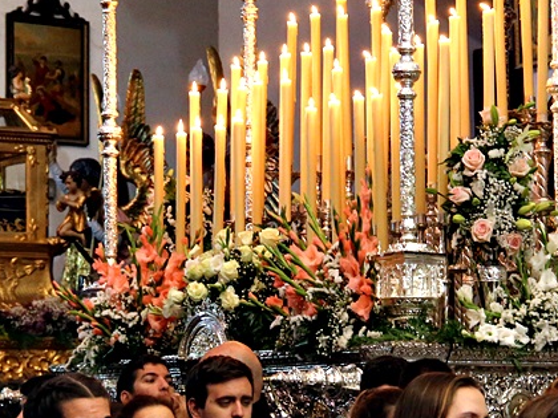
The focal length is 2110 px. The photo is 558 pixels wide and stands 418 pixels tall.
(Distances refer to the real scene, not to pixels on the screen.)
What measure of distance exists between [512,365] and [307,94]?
2546 millimetres

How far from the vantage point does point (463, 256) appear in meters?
7.30

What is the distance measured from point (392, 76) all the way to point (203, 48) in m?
9.40

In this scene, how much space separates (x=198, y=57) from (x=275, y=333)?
9.69 meters

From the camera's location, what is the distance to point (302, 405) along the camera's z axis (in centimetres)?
692

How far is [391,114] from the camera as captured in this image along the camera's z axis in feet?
27.6

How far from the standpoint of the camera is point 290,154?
879 cm

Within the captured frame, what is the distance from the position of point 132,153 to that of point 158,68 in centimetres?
202

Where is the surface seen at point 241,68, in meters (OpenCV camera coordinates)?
(-0.17, -0.63, 9.54)

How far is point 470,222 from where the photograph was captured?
23.7ft

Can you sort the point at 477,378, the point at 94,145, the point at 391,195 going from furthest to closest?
the point at 94,145 → the point at 391,195 → the point at 477,378

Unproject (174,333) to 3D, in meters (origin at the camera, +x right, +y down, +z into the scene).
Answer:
(-0.42, 0.51, 8.60)

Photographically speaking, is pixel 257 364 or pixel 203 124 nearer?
pixel 257 364

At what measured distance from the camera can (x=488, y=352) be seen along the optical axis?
6.89 metres

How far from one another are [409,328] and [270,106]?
9.22 metres

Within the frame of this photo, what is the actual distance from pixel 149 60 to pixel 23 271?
3494mm

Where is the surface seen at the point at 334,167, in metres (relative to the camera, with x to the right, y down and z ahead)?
(0.23, -0.17, 8.68)

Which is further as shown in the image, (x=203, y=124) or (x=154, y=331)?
(x=203, y=124)

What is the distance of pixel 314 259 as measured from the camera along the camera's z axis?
292 inches

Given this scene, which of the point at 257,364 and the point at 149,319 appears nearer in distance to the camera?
the point at 257,364

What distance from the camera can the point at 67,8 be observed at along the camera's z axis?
16.6 m

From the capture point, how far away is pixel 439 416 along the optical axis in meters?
4.84

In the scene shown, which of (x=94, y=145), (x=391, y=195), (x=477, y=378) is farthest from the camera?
(x=94, y=145)
